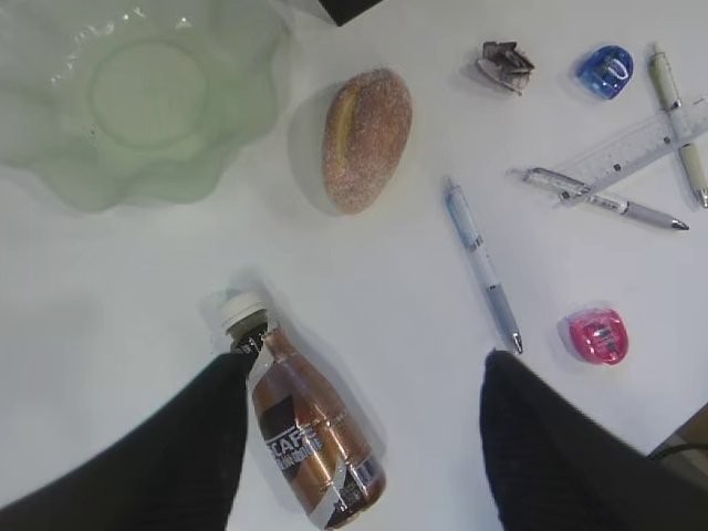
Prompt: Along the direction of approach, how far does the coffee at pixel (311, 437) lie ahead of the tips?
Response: It's 182 mm.

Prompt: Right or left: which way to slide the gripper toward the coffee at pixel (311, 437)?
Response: Left, no doubt.

